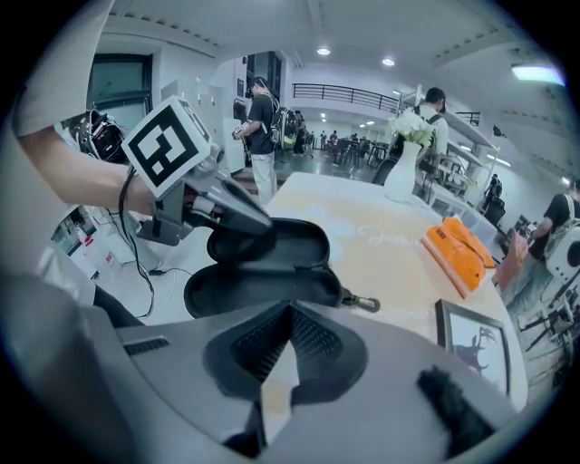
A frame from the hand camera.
### Any idea how far pixel column 404, row 243 is from pixel column 353, row 238, in inches?
4.7

### Any idea how far pixel column 214, row 128 is from pixel column 176, row 172, in inches?
97.0

### Any idea how far pixel column 384, row 207 is from pixel column 198, row 171, in inches?
17.6

### Estimate how far from the lens pixel column 353, row 238 is. Give it in inches.
9.3

### Range to pixel column 176, row 172, in inches?
3.8

### does pixel column 384, row 207 sit further than 28 inches away from the lens
Return a boolean.
false

